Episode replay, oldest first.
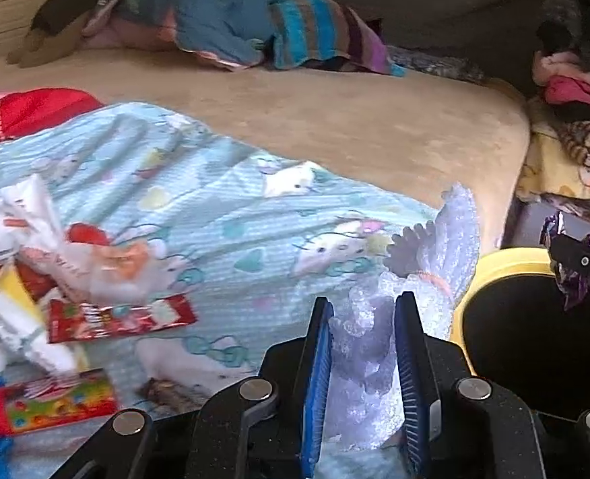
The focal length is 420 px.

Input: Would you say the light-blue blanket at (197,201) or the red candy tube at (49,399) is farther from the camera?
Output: The light-blue blanket.
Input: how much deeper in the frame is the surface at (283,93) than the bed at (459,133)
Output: About 5.6 in.
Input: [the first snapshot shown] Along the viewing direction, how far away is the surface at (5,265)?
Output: About 10.3 in.
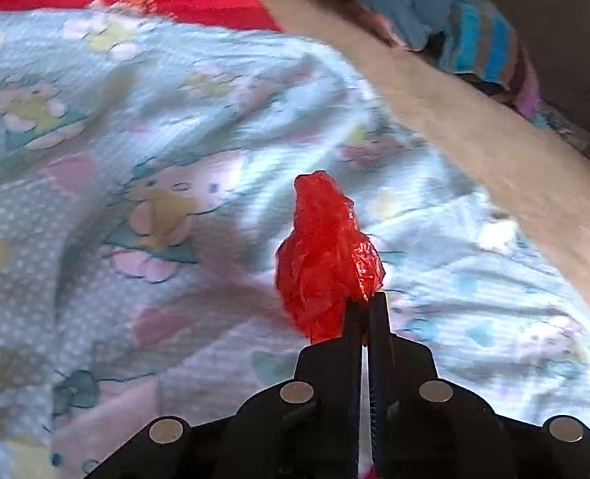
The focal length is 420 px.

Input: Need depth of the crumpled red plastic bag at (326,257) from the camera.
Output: About 5.3 in.
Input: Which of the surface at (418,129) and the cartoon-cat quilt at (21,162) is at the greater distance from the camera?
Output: The surface at (418,129).
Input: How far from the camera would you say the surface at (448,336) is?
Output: About 11.5 in.
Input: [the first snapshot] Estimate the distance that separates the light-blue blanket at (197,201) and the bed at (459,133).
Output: About 22.4 in.
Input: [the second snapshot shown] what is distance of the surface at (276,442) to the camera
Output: About 2.7 in.
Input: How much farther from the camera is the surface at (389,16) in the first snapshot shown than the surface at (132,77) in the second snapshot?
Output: 44.0 in.
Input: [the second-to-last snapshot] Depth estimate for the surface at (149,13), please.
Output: About 44.2 in.
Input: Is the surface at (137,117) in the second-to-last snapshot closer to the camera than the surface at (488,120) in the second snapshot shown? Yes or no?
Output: Yes.
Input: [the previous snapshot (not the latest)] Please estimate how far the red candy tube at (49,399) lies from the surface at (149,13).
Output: About 49.5 in.
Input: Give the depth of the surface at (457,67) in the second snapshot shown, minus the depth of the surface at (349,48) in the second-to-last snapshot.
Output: -6.0 in.
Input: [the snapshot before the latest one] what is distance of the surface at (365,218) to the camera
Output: About 16.9 in.
